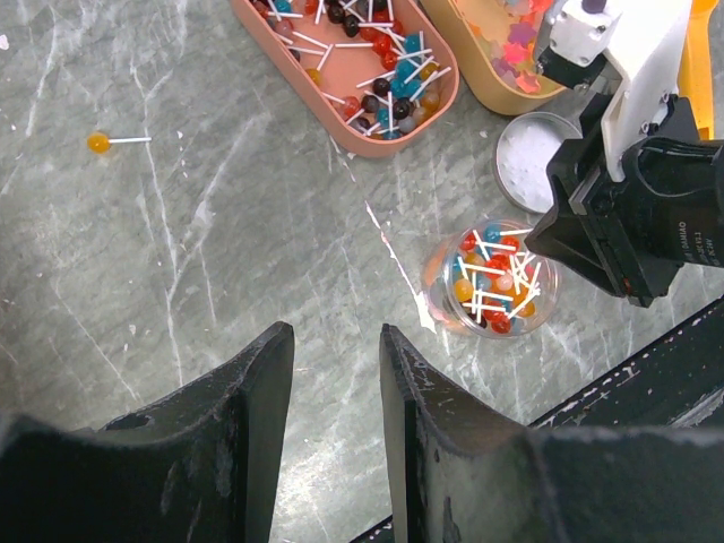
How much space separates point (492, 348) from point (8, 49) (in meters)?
0.418

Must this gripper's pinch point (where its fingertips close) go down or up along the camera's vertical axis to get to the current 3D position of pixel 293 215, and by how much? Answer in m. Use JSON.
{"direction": "up", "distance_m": 0.060}

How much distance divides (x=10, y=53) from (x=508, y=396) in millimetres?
446

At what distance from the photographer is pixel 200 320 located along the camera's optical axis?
1.138 feet

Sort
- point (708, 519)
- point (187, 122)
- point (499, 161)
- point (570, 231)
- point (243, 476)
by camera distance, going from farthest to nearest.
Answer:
point (499, 161) > point (187, 122) > point (570, 231) > point (243, 476) > point (708, 519)

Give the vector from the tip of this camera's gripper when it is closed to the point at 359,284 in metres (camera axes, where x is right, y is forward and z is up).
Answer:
(0.006, 0.223, 0.008)

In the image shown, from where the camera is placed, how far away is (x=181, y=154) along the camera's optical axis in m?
0.354

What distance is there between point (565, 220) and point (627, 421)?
0.749 ft

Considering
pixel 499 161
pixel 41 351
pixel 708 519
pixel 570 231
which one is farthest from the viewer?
pixel 499 161

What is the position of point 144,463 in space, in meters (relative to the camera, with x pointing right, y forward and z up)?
(-0.021, 0.046, -0.018)

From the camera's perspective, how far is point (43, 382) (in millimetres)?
323

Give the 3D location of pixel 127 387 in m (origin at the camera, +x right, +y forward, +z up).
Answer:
(-0.162, 0.333, -0.080)

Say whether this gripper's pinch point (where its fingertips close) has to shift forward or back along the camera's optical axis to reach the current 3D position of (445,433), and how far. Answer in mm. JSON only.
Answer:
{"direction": "back", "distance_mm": 80}

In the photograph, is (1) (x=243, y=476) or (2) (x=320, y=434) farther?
(2) (x=320, y=434)

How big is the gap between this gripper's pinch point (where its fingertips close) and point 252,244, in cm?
22.5

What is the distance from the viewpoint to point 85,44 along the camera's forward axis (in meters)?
0.348

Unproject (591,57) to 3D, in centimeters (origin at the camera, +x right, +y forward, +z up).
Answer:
(8.9, 19.0, 8.3)

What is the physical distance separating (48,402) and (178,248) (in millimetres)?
134

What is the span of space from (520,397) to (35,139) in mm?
408

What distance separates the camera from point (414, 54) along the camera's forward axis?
14.51 inches

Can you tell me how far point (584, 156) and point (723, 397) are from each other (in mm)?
332

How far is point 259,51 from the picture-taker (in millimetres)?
373

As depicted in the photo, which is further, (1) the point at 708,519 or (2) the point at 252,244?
(2) the point at 252,244

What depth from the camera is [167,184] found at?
350 mm

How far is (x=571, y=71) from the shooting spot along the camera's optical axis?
0.202 metres

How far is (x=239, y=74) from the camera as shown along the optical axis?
14.50 inches

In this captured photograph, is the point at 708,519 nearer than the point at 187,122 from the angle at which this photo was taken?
Yes
